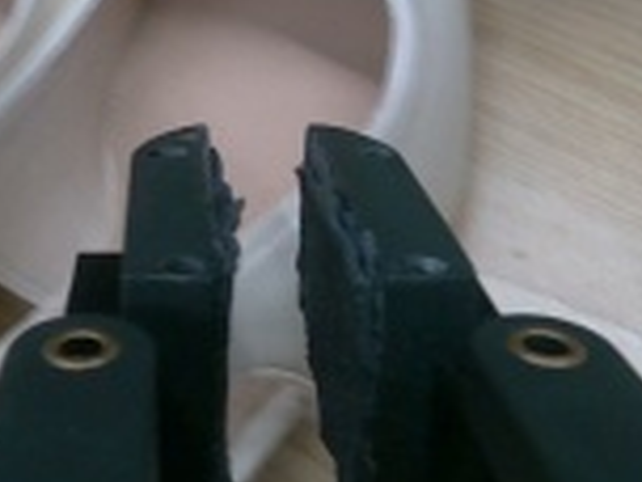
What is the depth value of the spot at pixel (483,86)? The spot at pixel (483,86) lies at roughly 19.1 cm from the camera.
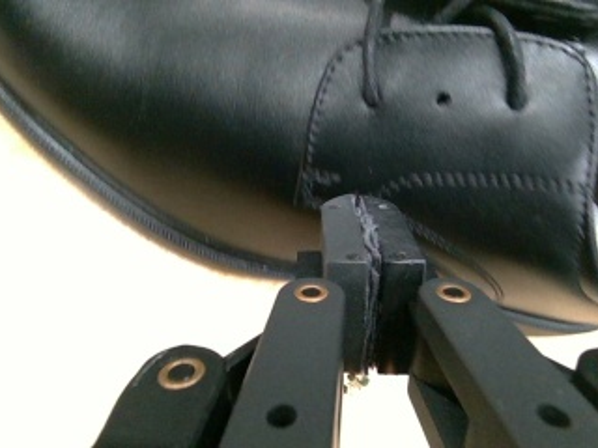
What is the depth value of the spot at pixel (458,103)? The spot at pixel (458,103) lies at roughly 9.4 cm from the camera.
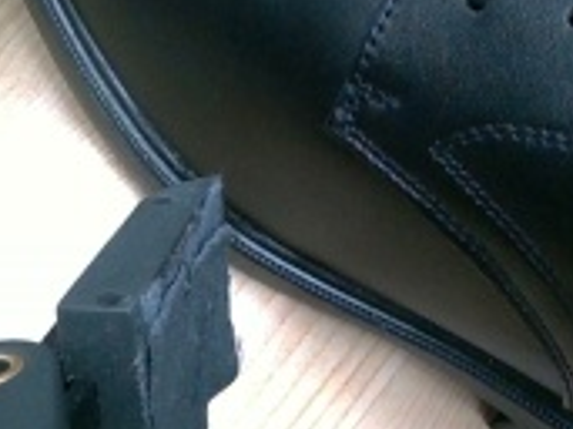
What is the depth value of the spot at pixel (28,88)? The spot at pixel (28,88) lies at roughly 18.3 cm from the camera.
